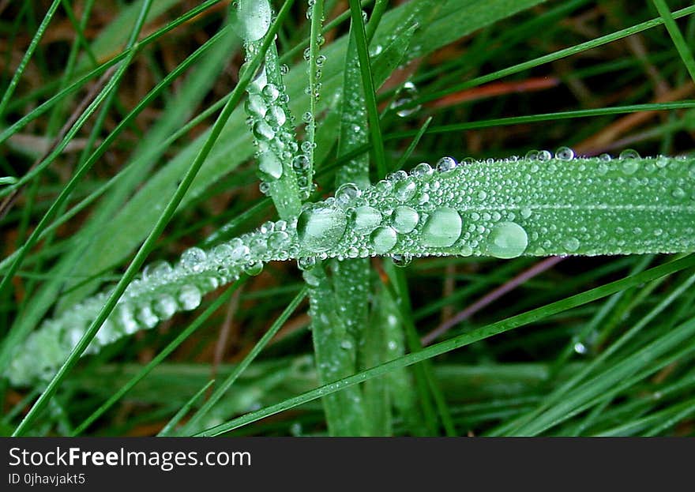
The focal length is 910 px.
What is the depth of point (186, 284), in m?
0.076
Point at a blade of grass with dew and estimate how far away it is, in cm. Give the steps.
Location: (159, 357)
Edges: (73, 434), (242, 281)
Span in pixels = √((242 - 73)² + (434 - 281)²) = 228 px
Real span ≈ 1.8 cm
Distance from the camera = focal length · real span / span in pixels = 910 · 1.8 / 228 = 7.2 cm
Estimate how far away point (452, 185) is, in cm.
6.6
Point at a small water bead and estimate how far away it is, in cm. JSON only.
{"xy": [321, 227], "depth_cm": 6.5}
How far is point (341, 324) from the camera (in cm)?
7.5
